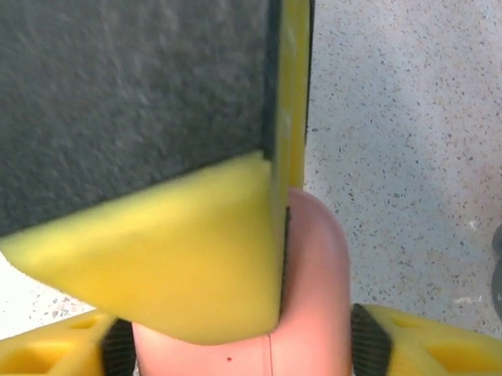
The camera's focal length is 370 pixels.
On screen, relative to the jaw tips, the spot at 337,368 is lower.
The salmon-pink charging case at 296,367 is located 0.02 m from the end effector's fingertips.
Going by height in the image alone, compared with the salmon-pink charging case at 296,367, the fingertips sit higher.
